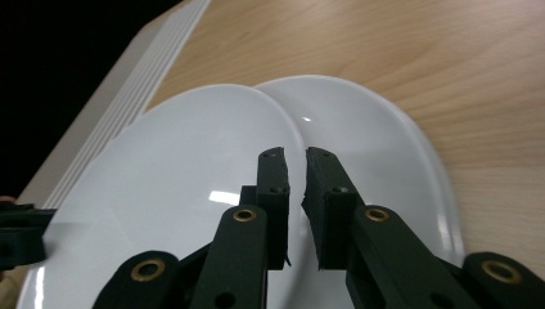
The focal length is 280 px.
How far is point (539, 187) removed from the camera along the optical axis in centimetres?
10.1

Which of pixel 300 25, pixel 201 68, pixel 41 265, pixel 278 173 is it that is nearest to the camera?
pixel 278 173

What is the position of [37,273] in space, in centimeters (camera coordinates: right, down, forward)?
(-14.1, 7.2, 16.7)

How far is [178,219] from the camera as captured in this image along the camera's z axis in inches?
7.13

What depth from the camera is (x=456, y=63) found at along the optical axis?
14.6cm

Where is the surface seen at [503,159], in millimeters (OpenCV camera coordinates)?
(94, 2, 112)

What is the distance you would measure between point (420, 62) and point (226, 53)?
0.222 metres

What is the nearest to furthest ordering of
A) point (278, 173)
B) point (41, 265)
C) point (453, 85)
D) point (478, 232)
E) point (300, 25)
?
1. point (278, 173)
2. point (478, 232)
3. point (453, 85)
4. point (41, 265)
5. point (300, 25)

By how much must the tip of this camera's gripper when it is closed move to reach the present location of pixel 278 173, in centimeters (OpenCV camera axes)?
(-0.7, -0.1, -3.0)

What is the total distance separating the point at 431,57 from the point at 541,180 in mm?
86

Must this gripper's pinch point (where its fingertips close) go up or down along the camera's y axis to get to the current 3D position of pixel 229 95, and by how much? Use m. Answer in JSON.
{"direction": "up", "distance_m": 0.043}

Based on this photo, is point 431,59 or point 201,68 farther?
point 201,68

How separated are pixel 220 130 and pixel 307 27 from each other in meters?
0.135

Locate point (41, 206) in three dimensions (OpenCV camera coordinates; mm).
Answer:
(-337, 77, 406)

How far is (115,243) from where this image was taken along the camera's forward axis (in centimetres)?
18.9

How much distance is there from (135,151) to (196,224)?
0.270 ft

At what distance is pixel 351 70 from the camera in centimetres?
18.9

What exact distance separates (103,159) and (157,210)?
59mm

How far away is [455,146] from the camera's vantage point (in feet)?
0.410

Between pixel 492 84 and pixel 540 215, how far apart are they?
0.211 ft

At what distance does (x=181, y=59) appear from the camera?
1.304ft

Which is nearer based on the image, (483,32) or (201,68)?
(483,32)

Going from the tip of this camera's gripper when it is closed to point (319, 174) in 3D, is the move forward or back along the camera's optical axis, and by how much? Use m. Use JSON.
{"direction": "back", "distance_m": 0.030}

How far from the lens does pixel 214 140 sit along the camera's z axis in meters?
0.188

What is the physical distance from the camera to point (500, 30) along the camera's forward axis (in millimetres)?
142

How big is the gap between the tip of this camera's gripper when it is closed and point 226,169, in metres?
0.075

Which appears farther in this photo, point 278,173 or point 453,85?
point 453,85
